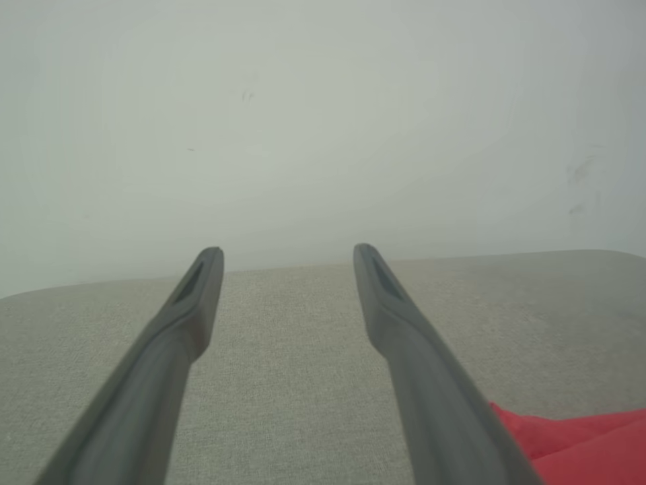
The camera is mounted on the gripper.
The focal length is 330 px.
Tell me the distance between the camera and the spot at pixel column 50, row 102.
Roughly 0.524 m

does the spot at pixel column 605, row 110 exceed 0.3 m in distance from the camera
Yes

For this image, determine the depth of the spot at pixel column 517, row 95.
Roughly 0.678 m

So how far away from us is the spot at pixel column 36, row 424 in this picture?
Roughly 0.249 m

